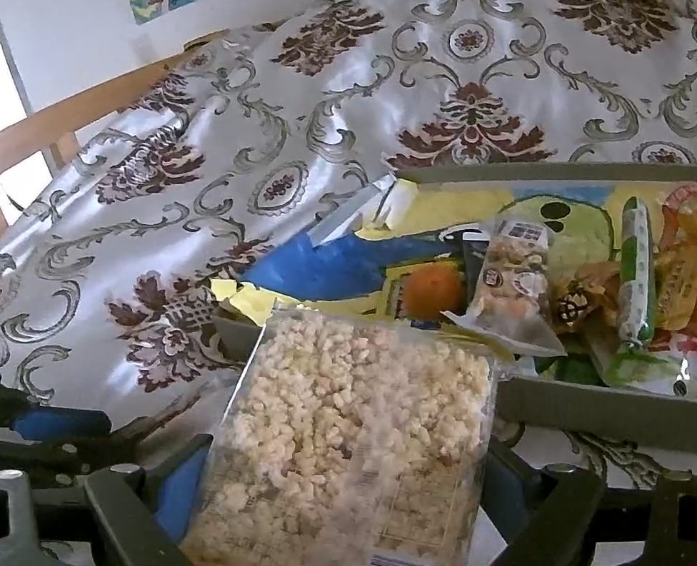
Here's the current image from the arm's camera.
Is it the surface at 525,173 or the surface at 212,457 that's closer to the camera?
=> That would be the surface at 212,457.
Which is at less depth: the surface at 393,292 or the surface at 74,428?
=> The surface at 74,428 is closer.
Depth of the surface at 406,158 from the viewer? Use cm.
=> I'd say 54 centimeters.
Let me know the depth of the surface at 284,278. Use cm.
=> It's about 39 centimeters away.
Depth estimate for the surface at 8,283, please. Use cm.
=> Maybe 39 centimeters.
